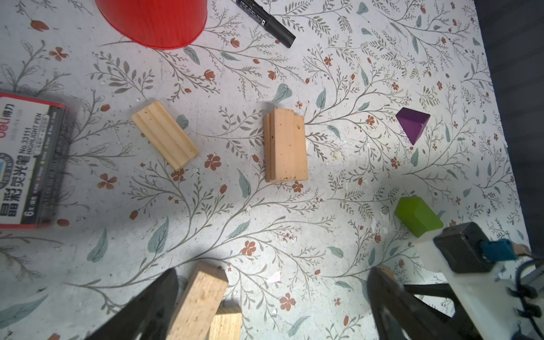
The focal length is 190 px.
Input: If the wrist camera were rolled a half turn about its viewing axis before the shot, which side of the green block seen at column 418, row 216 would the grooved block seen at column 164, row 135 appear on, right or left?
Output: Right.
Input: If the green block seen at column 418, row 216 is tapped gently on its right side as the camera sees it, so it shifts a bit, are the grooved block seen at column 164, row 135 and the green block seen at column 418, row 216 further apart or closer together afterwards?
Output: Closer together.
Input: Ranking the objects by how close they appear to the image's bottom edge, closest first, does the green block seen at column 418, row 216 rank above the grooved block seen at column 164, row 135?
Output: Yes.
